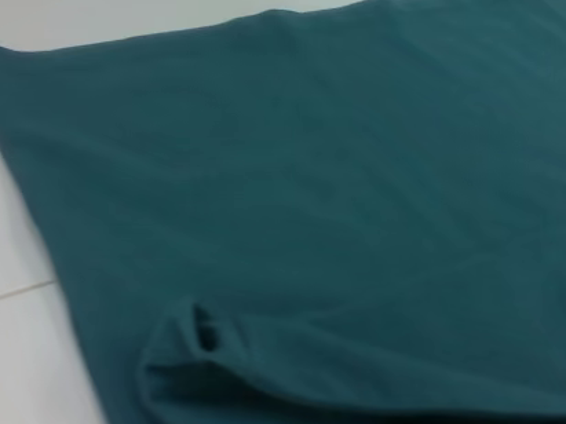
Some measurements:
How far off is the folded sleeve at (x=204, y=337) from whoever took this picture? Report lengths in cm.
30.5cm
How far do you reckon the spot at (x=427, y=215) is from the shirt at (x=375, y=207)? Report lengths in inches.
0.9in
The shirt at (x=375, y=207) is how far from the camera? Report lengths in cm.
37.8cm
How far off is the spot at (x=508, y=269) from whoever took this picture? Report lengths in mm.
350mm
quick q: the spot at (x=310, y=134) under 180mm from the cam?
no
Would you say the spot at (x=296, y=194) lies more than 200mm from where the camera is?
yes
